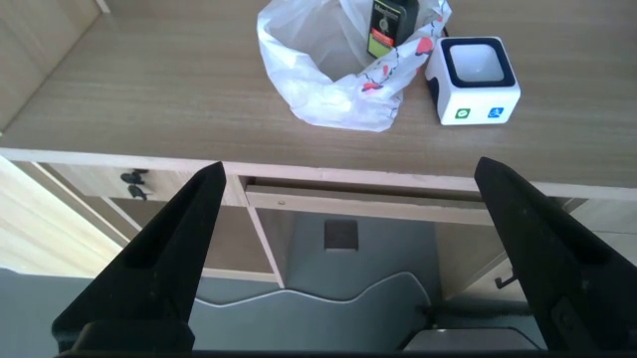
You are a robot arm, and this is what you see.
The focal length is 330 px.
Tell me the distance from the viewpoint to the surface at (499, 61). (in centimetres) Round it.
It's roughly 43 cm from the lens.

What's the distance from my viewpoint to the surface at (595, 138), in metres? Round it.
Close to 0.44 m.

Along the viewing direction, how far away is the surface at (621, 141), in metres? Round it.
0.44 m, roughly.

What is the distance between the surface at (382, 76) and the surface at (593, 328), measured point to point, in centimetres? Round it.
~38 cm

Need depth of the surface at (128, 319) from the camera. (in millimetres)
I'd say 68 mm.

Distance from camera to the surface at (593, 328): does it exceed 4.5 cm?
yes

